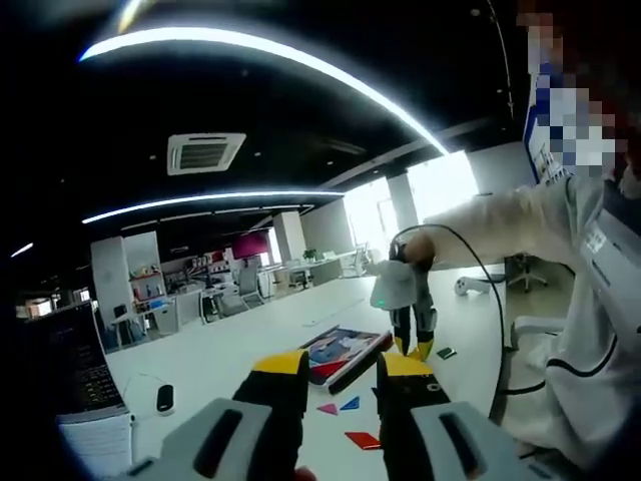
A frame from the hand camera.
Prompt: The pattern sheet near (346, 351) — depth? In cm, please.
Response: About 42 cm.

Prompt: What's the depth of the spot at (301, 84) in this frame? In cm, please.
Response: Looks like 168 cm.

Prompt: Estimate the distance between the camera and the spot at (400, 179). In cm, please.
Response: About 432 cm from the camera.

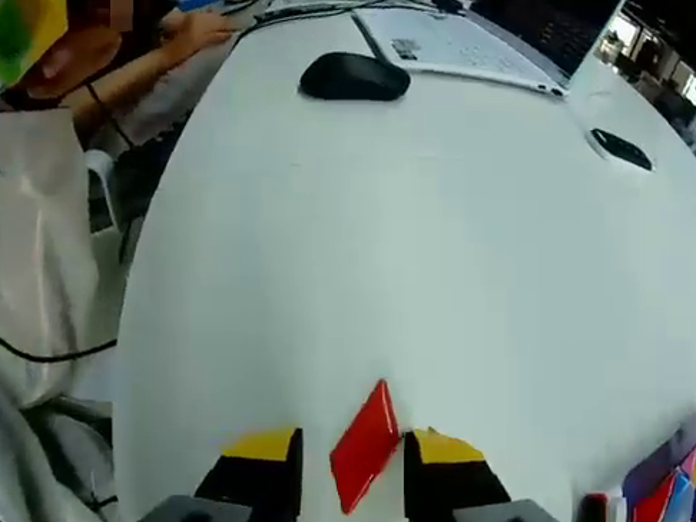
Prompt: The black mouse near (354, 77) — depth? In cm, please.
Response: About 24 cm.

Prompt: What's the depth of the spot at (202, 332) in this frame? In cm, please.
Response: Looks like 14 cm.

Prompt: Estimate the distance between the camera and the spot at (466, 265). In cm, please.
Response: About 16 cm from the camera.

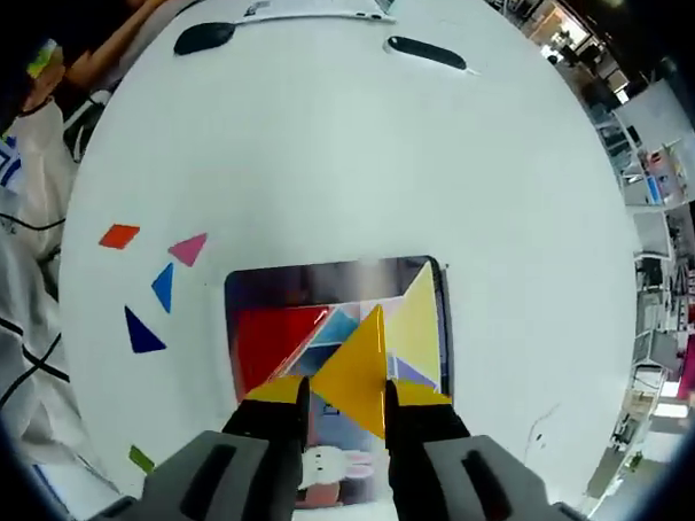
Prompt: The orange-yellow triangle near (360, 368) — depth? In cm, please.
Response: About 12 cm.

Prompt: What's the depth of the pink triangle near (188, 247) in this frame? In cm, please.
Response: Looks like 16 cm.

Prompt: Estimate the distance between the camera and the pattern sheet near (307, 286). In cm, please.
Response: About 15 cm from the camera.

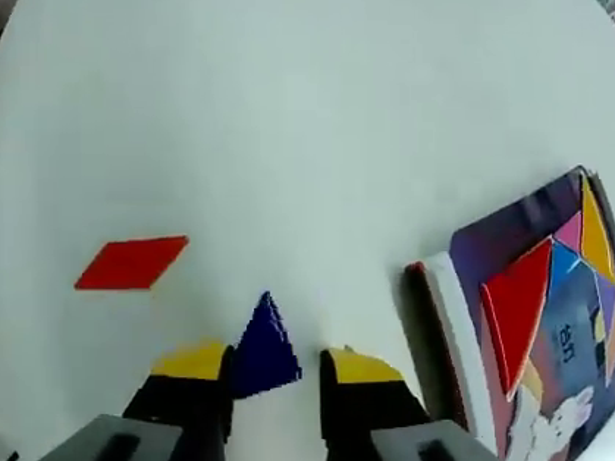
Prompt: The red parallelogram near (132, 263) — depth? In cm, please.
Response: About 13 cm.

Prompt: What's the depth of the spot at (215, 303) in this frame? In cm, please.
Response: Looks like 13 cm.

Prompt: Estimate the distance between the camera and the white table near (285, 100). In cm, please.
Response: About 15 cm from the camera.

